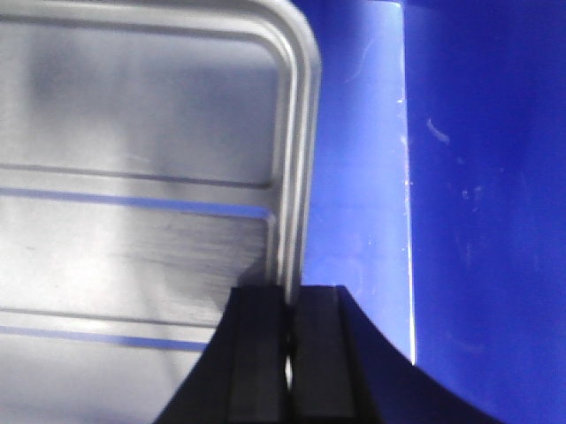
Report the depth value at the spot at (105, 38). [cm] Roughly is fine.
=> 11
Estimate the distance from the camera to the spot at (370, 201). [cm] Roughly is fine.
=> 29
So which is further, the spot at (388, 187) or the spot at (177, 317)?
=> spot at (388, 187)
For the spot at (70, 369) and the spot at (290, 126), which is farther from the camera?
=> spot at (70, 369)
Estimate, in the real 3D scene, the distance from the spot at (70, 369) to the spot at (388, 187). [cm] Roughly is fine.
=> 22
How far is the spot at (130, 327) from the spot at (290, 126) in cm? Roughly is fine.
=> 7
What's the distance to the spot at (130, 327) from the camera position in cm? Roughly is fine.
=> 12
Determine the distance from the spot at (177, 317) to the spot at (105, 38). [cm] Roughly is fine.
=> 8
